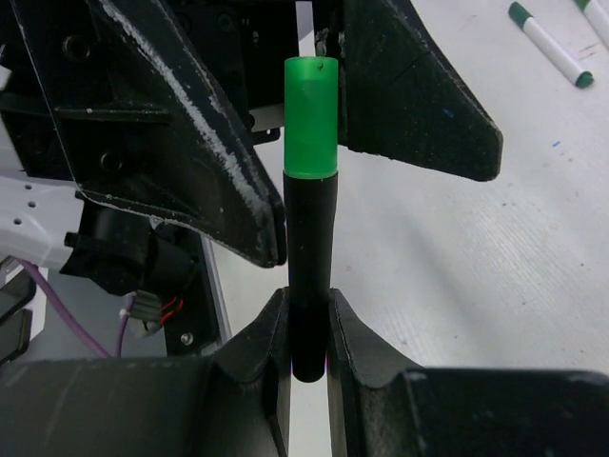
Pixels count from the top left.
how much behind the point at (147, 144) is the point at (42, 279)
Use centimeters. roughly 23.2cm
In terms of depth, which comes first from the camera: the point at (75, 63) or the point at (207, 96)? the point at (207, 96)
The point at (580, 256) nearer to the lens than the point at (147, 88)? no
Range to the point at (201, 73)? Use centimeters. roughly 6.6cm
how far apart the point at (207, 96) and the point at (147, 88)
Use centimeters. roughly 2.1cm
